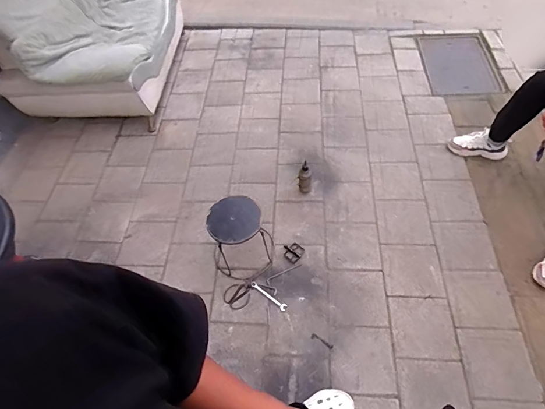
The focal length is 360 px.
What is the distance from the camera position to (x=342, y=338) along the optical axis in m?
1.453

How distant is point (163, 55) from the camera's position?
88.14 inches

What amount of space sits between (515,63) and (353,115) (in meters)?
1.109

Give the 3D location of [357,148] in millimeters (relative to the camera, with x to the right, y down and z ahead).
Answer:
(468, -310, 2006)

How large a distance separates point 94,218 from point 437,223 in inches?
66.42

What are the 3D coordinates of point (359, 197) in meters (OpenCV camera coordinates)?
(0.437, -0.034, 1.825)

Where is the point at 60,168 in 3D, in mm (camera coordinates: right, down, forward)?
(-1169, -197, 2001)

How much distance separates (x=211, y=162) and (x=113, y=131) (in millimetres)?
636

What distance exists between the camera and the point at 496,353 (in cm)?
138.2

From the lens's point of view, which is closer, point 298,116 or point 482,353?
point 482,353

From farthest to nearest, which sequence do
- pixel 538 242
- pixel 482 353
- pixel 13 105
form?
pixel 13 105 → pixel 538 242 → pixel 482 353

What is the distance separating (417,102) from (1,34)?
222.5cm

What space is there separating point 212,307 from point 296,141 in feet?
3.372

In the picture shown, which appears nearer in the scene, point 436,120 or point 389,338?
point 389,338

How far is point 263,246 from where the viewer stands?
5.495ft

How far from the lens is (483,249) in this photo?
162.6cm

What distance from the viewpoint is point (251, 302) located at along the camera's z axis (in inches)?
61.28

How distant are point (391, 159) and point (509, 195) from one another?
1.895 ft

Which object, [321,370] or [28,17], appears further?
[28,17]

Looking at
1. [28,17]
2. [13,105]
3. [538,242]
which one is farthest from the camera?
[13,105]

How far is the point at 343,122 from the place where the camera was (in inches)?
84.34

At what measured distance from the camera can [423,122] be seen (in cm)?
206.5

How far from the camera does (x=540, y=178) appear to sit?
1.805 metres
